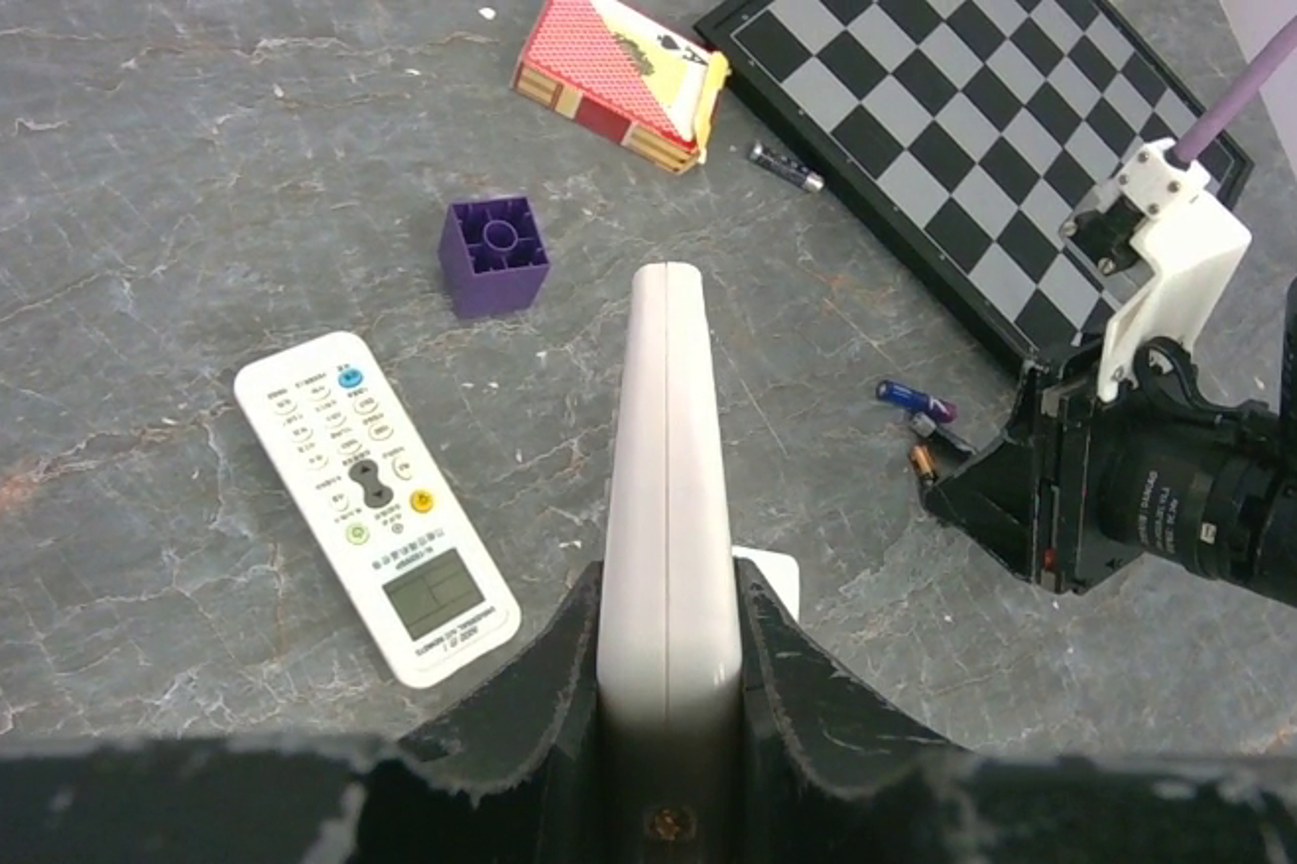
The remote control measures 47 millimeters across.
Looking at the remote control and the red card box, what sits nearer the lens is the remote control.
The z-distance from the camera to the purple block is 331 millimeters.
